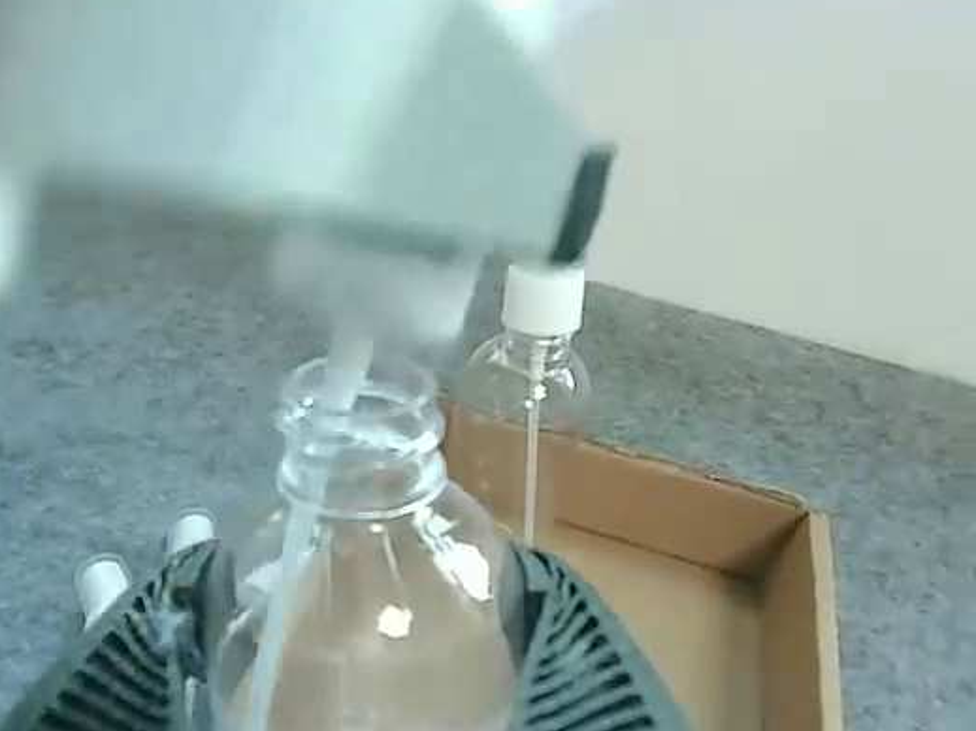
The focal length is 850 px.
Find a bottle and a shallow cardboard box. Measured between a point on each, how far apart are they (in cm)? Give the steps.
Bottle: at (526, 383), depth ≈ 25.1 cm
Shallow cardboard box: at (715, 566), depth ≈ 31.6 cm
Offset across the image ≈ 10.4 cm
Depth offset = 31.6 - 25.1 = 6.5 cm
Distance = sqrt(offset across the image^2 + depth offset^2) = sqrt(10.4^2 + 6.5^2) = 12.3 cm
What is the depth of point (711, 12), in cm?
39.5
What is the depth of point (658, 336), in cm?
44.4
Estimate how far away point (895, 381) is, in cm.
43.0
